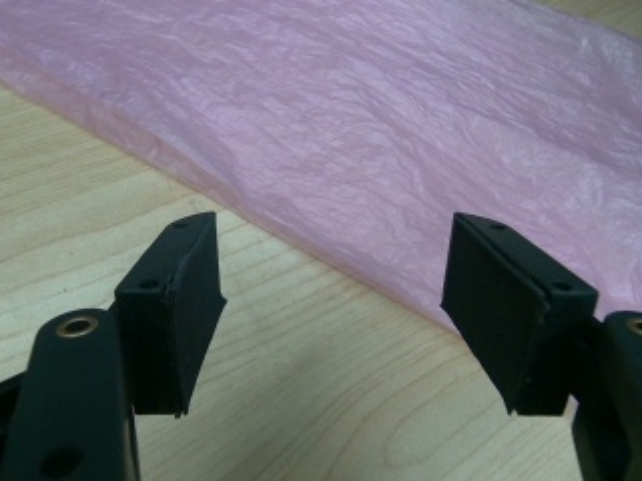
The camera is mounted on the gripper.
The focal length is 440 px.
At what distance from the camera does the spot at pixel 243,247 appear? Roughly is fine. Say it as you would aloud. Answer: sixteen centimetres
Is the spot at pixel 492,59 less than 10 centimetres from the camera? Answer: nope
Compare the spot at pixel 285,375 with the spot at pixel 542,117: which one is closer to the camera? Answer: the spot at pixel 285,375
